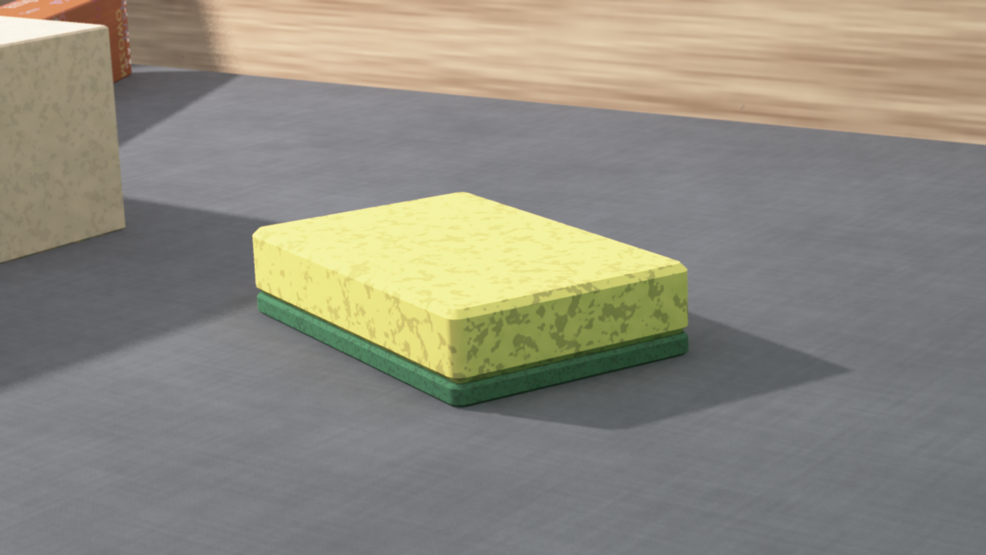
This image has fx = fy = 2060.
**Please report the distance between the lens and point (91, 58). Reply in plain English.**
Roughly 68.4 cm.

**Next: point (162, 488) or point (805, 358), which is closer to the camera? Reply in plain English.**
Point (162, 488) is in front.

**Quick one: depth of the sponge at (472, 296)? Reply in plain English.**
The depth is 51.7 cm.

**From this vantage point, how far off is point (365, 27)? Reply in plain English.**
Approximately 99.3 cm.

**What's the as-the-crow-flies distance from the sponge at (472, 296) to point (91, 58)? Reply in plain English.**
I'd say 22.4 cm.

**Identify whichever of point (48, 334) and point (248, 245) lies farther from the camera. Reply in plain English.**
Point (248, 245) is the more distant one.

